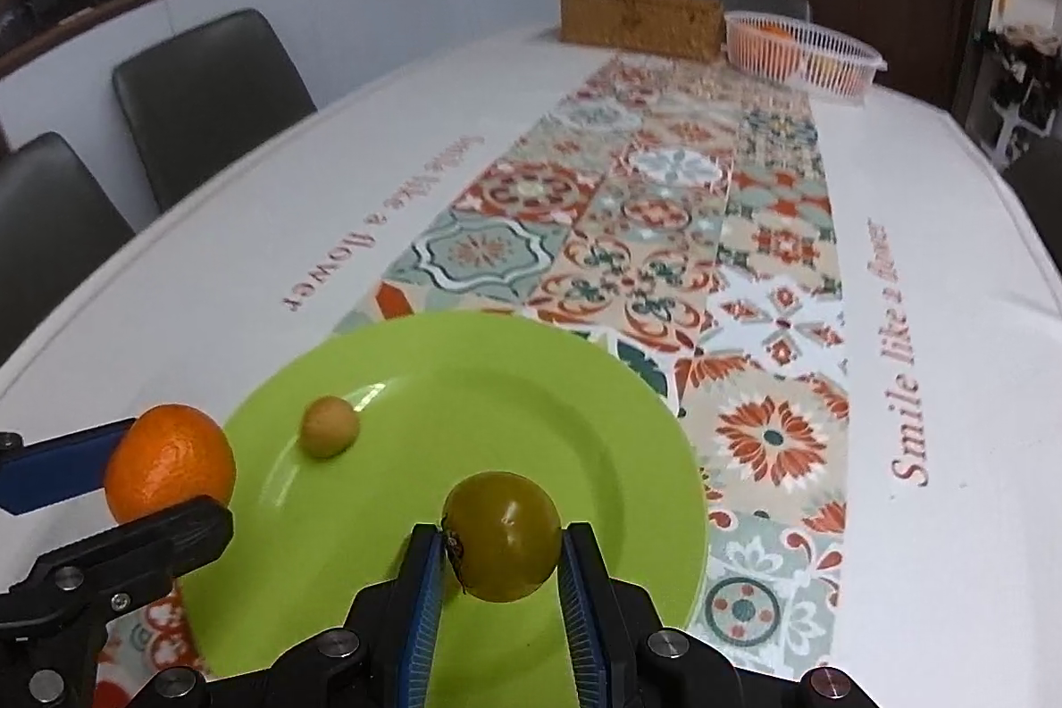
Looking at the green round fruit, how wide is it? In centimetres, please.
2.5 cm.
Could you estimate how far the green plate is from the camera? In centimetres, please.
26.7 cm.
